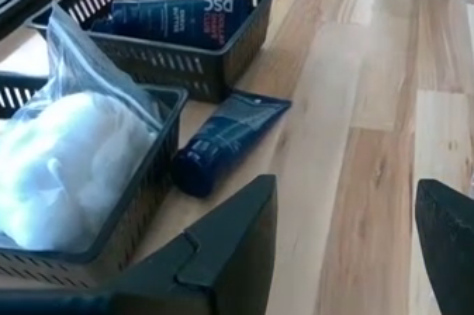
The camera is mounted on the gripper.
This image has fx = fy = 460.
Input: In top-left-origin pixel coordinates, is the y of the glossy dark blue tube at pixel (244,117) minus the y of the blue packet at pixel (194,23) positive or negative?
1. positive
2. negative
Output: 1
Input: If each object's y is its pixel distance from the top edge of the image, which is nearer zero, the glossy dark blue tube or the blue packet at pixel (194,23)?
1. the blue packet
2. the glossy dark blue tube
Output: 1
